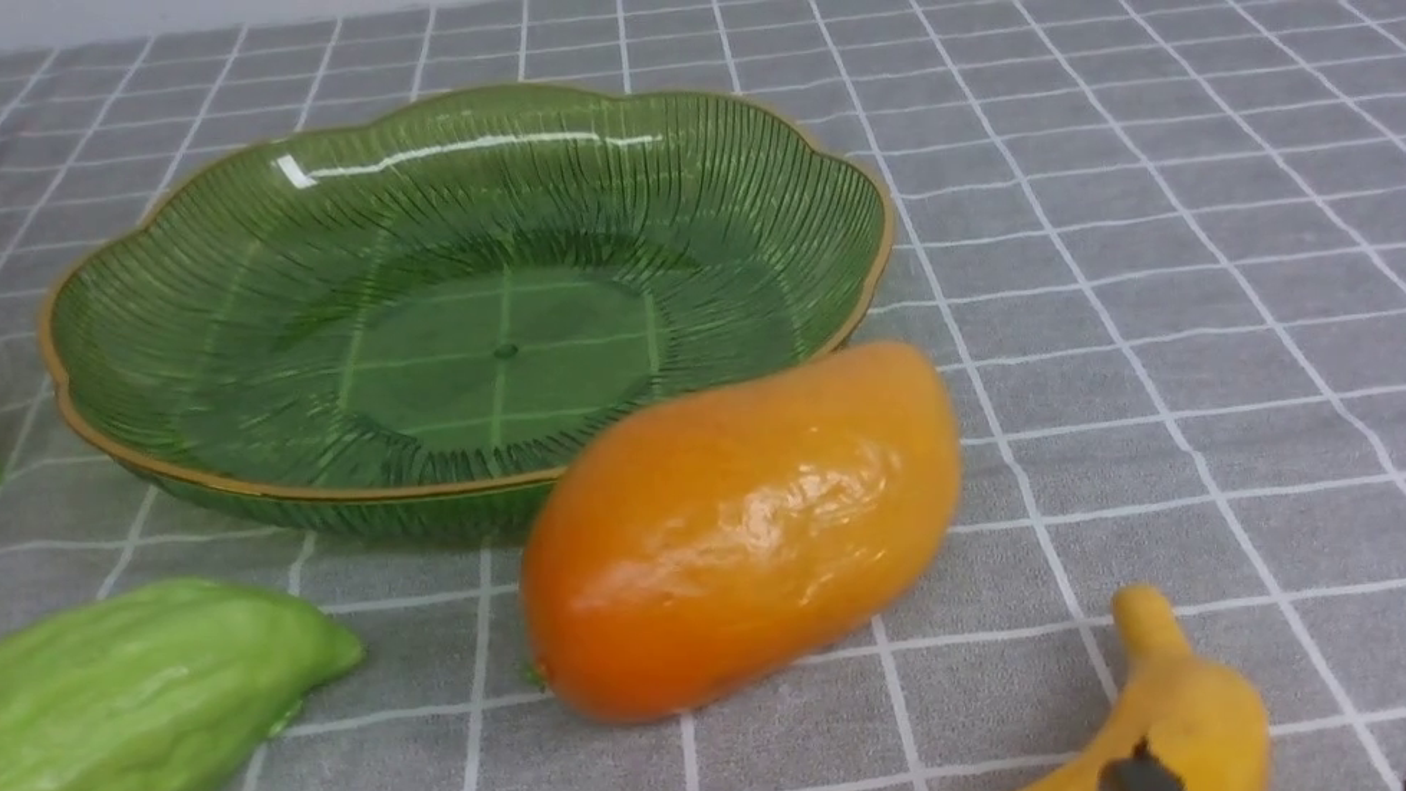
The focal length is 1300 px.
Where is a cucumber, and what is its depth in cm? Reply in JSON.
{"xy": [48, 775], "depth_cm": 24.5}
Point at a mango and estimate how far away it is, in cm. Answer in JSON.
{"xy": [744, 524], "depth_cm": 26.8}
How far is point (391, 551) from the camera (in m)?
0.346
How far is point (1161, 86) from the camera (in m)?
0.537
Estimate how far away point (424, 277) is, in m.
0.455
